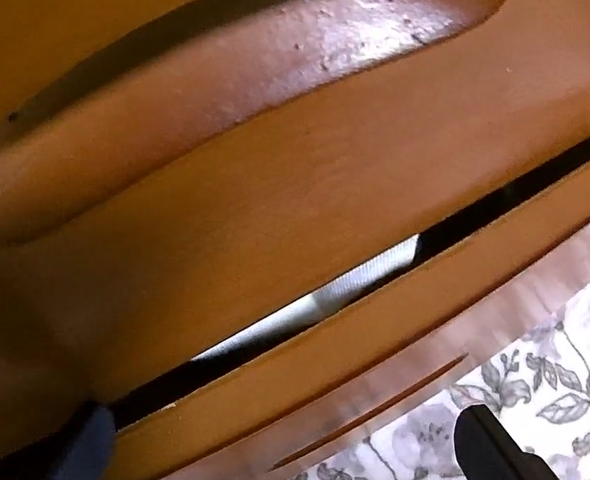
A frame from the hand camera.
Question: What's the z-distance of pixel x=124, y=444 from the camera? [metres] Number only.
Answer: 0.11

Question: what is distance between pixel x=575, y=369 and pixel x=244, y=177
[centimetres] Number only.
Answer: 39

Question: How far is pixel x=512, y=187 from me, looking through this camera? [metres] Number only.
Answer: 0.12

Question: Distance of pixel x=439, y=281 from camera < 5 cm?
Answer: no

